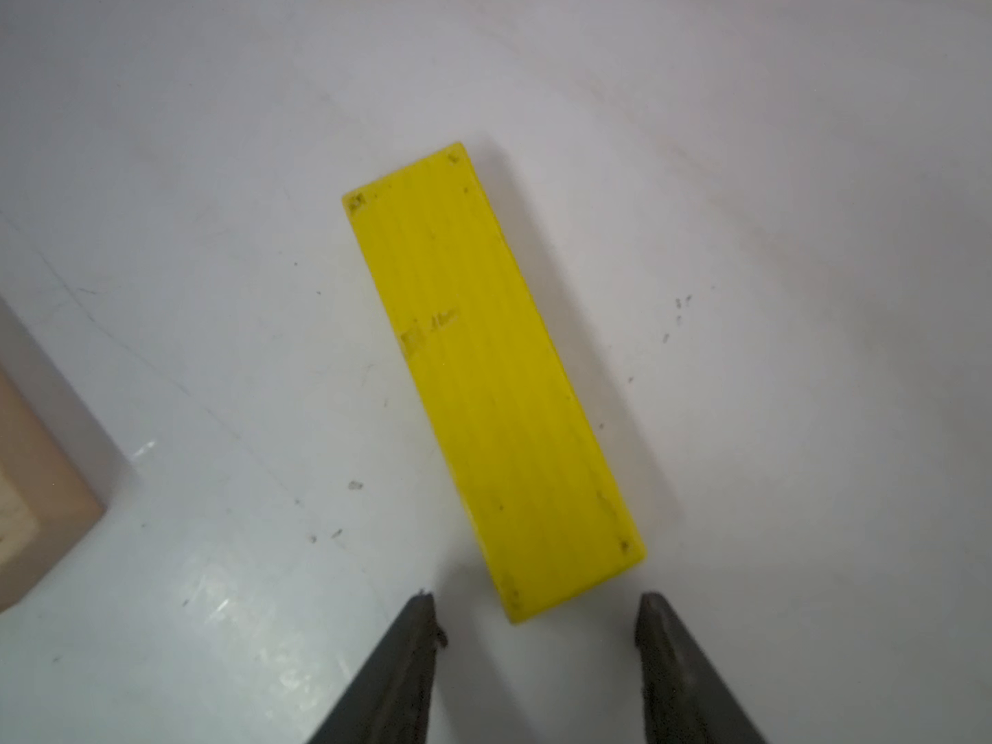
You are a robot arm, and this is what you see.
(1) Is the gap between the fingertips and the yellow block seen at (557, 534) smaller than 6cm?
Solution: yes
